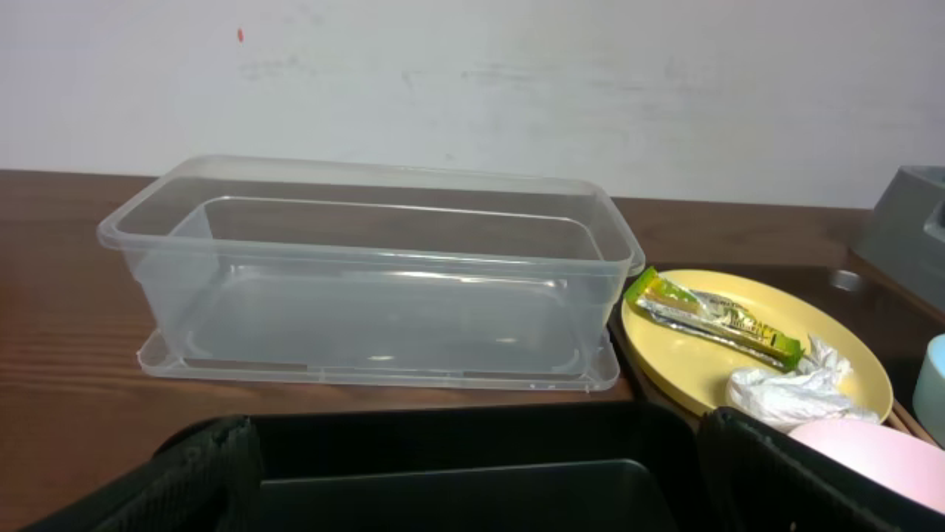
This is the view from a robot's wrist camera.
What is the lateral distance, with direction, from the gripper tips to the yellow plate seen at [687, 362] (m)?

right 0.159 m

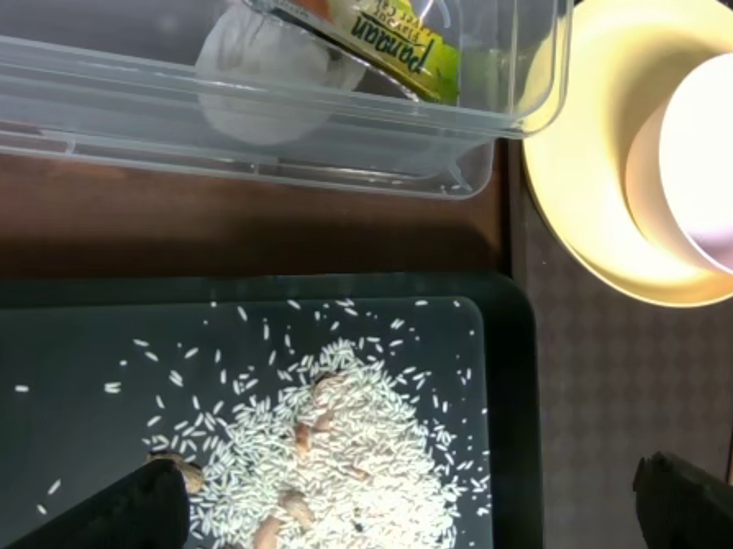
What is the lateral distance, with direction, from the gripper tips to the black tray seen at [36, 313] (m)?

left 0.166 m

